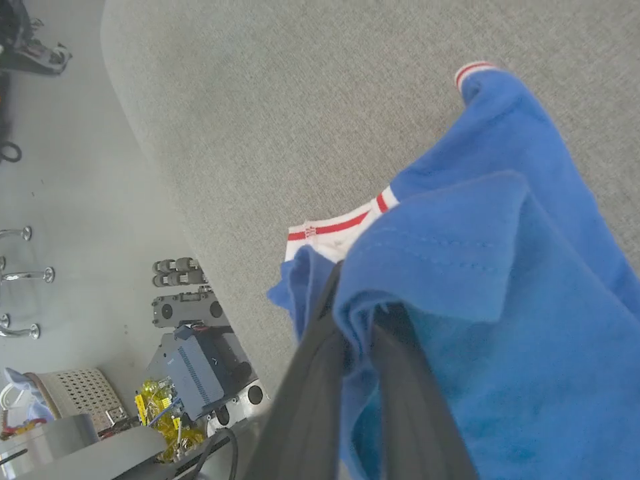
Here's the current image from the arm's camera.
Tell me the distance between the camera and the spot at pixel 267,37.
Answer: 22.2cm.
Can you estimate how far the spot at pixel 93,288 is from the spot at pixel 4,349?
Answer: 64.0cm.
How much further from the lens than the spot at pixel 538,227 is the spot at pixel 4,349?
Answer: 122.6cm.
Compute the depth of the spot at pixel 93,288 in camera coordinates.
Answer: 109.1cm.
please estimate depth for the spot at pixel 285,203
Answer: 21.3cm.
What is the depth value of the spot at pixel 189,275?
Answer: 51.4cm.
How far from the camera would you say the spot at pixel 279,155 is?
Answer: 21.7cm.
